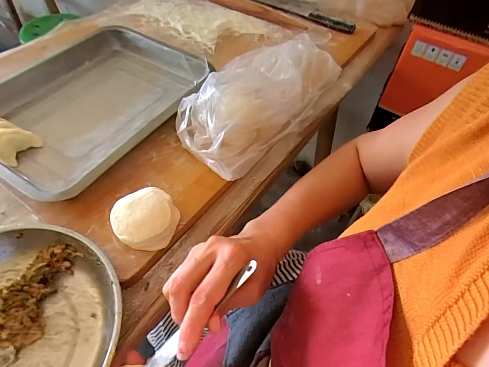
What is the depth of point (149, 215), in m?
0.337
